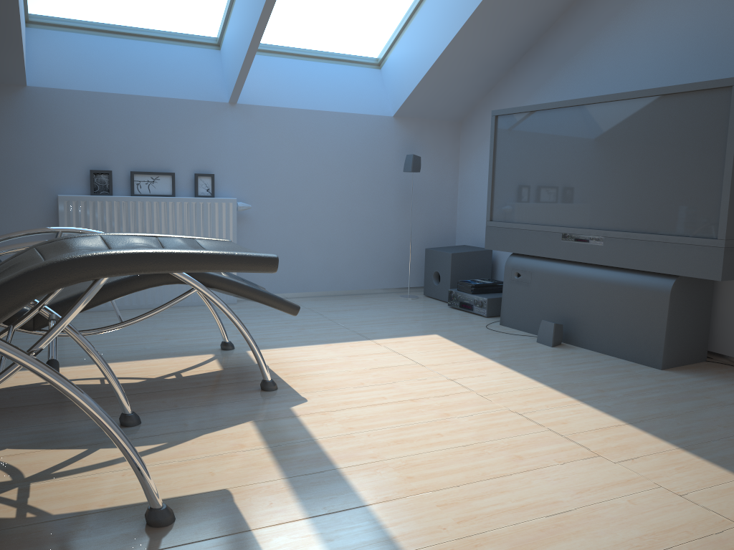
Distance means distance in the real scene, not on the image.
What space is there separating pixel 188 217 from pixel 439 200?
2208 millimetres

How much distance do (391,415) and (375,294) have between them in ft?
9.64

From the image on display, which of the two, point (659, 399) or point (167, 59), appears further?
point (167, 59)

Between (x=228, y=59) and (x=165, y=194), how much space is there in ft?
3.61

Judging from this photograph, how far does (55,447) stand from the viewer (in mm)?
2132

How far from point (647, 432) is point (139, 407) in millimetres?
1977

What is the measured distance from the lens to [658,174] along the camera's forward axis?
130 inches

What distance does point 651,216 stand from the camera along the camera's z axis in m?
3.35

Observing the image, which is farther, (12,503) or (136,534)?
(12,503)

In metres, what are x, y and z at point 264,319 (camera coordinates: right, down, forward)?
(-0.69, 0.30, 4.30)

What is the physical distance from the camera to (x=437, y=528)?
168 centimetres

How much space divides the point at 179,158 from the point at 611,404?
3.39 meters

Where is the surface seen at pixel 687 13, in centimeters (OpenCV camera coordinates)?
(181, -148, 360)

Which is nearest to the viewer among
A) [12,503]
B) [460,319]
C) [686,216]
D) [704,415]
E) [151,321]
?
[12,503]

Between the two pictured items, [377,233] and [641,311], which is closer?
[641,311]

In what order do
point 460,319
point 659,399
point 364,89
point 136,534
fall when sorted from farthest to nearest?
point 364,89 → point 460,319 → point 659,399 → point 136,534

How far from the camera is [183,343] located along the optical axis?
3.58 meters

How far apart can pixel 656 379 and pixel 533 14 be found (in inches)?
105

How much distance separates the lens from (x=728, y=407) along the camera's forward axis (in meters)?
2.72

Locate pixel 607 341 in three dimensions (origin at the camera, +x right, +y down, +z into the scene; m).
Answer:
(1.35, 0.38, 3.56)

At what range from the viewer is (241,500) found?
5.92ft

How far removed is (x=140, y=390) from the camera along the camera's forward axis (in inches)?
108

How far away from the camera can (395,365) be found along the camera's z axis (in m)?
3.24
